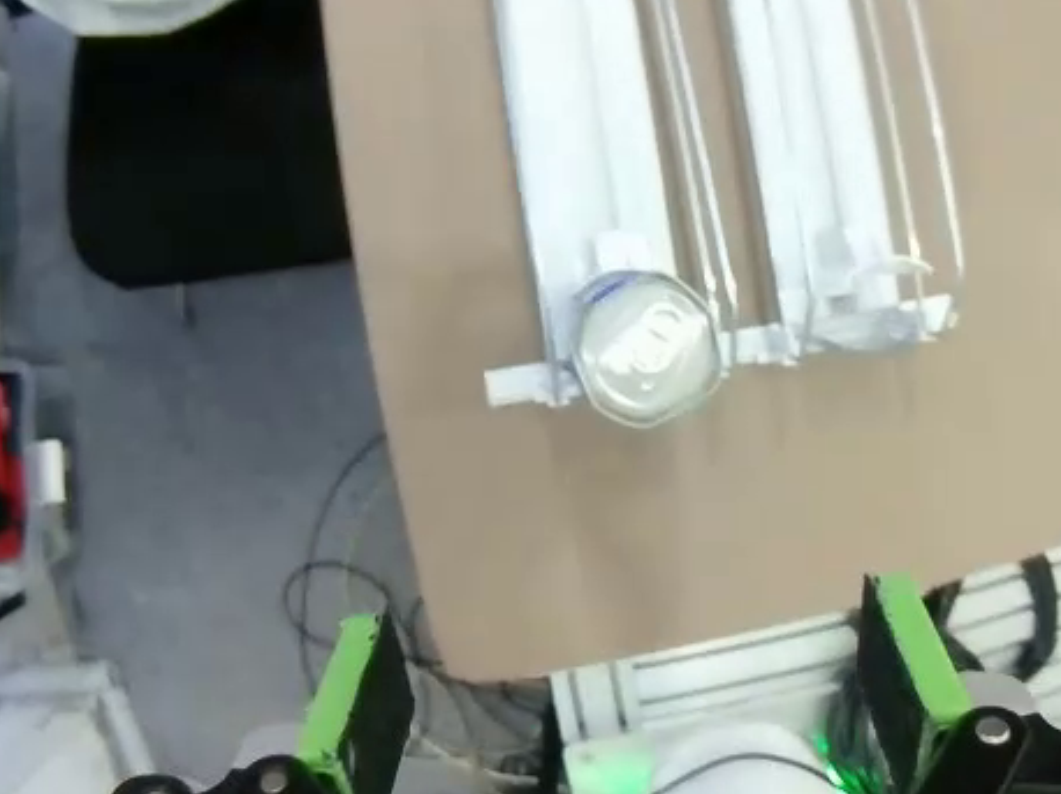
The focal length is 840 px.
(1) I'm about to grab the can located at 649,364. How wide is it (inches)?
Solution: Somewhere near 2in.
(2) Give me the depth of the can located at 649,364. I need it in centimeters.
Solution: Roughly 28cm.
